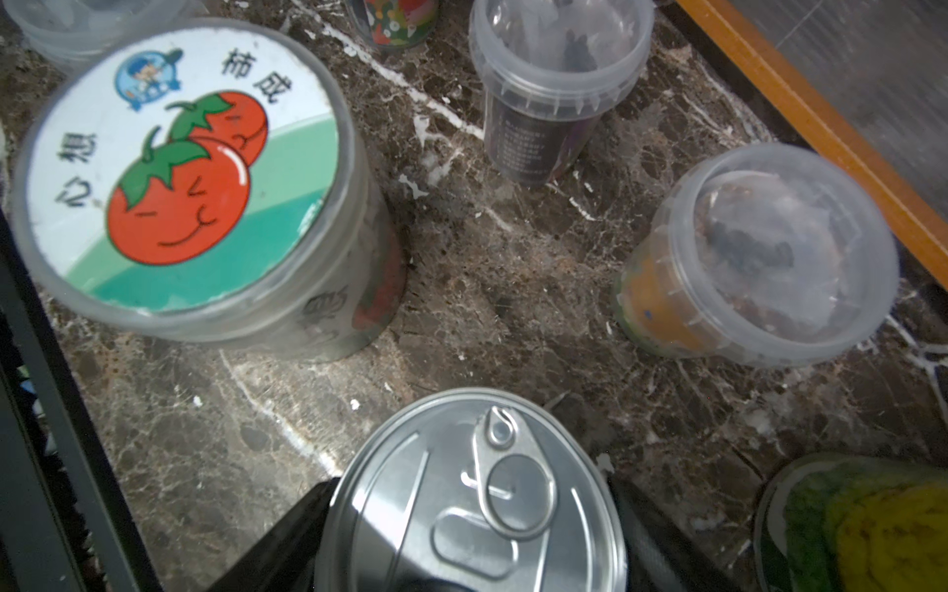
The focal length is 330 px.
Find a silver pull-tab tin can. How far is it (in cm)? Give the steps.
Location: (471, 492)
Endpoints: (338, 489), (608, 489)
Size in the image = 608 - 338 = 270 px
Physical size: about 6.3 cm
Distance from the camera = focal length * physical size / size in the image = 330 * 6.3 / 270 = 7.7 cm
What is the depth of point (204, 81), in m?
0.087
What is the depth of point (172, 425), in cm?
15.0
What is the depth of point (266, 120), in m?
0.085
